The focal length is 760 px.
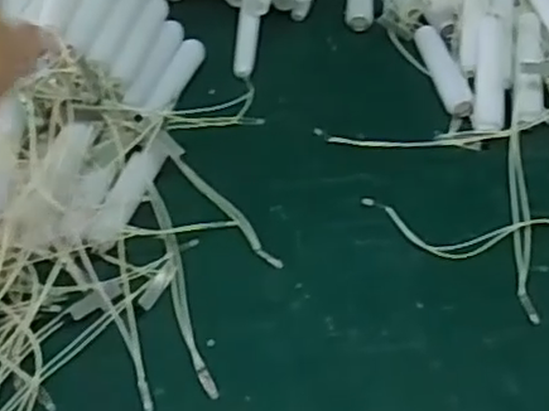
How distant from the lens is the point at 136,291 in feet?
1.414

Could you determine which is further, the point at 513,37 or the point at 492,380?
the point at 513,37

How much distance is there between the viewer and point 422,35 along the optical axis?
1.903ft

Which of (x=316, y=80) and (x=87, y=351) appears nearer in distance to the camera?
(x=87, y=351)

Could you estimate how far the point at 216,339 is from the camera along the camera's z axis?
0.418 m

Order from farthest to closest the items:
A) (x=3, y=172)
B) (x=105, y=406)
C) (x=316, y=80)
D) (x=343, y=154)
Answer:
(x=316, y=80) > (x=343, y=154) > (x=3, y=172) > (x=105, y=406)

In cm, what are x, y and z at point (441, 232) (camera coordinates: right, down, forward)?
(10.2, 1.6, 46.8)

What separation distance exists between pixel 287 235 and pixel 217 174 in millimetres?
63

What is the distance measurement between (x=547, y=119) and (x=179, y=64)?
25.9 centimetres

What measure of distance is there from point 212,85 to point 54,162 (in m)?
0.151

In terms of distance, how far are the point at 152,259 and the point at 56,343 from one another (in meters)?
0.070

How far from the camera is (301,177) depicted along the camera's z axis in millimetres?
495

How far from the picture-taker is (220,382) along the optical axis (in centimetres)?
40.2

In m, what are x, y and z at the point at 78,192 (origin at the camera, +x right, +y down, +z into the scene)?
(-0.114, -0.008, 0.453)

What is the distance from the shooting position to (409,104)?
0.541m

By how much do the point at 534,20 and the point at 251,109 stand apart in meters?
0.218

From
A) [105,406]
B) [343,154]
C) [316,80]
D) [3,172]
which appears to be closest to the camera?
[105,406]

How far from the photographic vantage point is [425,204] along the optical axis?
0.480 m

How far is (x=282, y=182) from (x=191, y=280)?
0.093 m

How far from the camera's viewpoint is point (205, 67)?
1.821ft

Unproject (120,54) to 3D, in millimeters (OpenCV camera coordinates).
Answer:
(-100, -99, 496)

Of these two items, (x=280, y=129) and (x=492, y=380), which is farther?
(x=280, y=129)

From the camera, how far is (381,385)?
1.324 feet
